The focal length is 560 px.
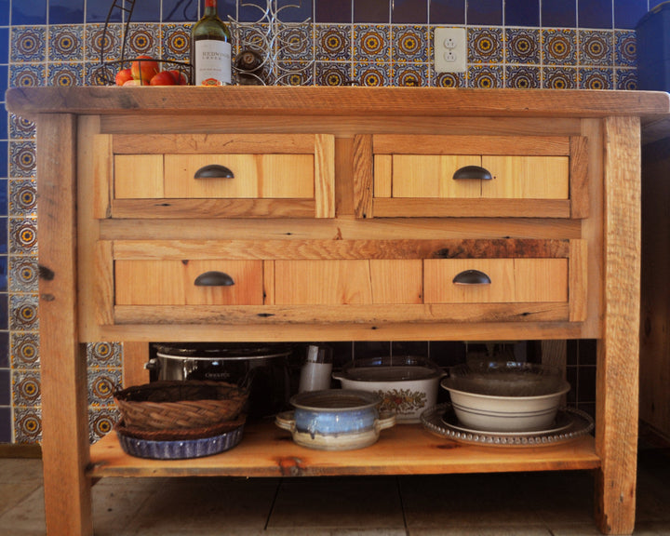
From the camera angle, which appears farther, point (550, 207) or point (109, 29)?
point (109, 29)

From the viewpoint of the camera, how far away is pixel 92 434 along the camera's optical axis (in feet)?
5.27

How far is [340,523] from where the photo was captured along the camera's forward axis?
45.1 inches

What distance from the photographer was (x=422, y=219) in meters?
1.06

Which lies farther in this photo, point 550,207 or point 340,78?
point 340,78

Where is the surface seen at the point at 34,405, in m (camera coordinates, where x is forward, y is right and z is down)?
(1.59, -0.85, 0.39)

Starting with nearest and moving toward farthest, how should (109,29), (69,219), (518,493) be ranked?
(69,219), (518,493), (109,29)

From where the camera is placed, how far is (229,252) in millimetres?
1047

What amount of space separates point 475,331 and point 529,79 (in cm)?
88

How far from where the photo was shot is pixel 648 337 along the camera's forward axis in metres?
1.44

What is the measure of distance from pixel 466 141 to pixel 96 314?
0.76 metres

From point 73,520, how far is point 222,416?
322 millimetres

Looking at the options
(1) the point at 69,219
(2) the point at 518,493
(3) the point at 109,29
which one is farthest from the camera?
(3) the point at 109,29

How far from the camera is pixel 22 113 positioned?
3.39ft

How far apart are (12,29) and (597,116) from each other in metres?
1.54

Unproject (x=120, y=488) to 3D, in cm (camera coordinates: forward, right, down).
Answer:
(133, -51, 52)

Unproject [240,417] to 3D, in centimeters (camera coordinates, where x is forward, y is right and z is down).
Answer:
(117, -20, 31)

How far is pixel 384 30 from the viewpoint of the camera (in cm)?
158

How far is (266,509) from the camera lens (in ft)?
3.99

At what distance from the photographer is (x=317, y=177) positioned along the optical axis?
1049mm

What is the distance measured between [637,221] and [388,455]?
65 cm

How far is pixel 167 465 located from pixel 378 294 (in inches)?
20.2
